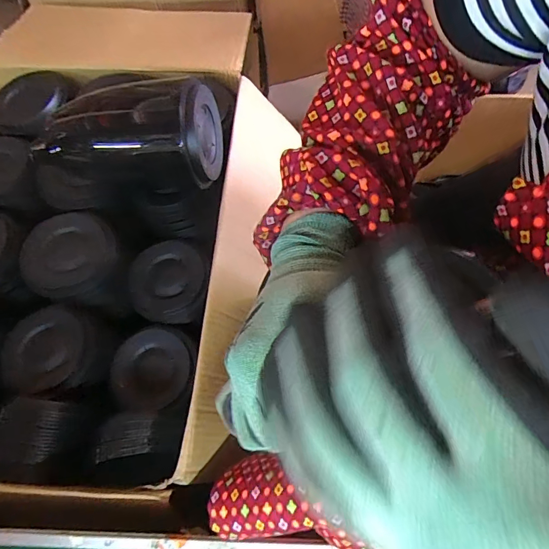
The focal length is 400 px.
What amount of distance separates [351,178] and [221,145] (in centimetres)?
34.0

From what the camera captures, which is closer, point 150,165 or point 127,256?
point 150,165

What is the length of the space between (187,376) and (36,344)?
0.197 m

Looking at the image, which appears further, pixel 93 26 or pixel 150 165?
pixel 93 26

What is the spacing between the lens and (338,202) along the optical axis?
0.801ft

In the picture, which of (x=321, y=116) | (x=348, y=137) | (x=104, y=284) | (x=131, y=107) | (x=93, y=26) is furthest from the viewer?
(x=93, y=26)

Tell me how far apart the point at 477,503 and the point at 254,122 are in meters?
0.607

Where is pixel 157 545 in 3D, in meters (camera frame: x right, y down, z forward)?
(-0.106, 0.245, 0.358)

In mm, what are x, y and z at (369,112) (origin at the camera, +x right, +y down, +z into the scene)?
(62, -105, 256)

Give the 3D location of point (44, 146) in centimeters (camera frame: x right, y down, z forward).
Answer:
(-27.5, -15.3, 47.3)

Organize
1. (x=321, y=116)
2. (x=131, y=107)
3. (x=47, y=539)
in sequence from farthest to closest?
(x=131, y=107) > (x=47, y=539) > (x=321, y=116)

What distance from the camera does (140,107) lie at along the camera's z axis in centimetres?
45.6

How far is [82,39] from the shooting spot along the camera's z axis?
2.702 feet

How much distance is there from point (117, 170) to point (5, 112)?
27.3 cm

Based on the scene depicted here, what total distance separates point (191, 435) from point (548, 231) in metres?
0.377

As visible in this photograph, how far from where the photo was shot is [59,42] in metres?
0.823

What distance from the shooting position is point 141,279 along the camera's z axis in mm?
560

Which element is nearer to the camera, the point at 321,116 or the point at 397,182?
the point at 397,182

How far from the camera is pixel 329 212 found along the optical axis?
0.827 ft

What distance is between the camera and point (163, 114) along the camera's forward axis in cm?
46.0

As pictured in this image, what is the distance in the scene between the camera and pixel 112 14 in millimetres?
775

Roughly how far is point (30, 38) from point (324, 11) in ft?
2.872

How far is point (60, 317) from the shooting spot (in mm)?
527
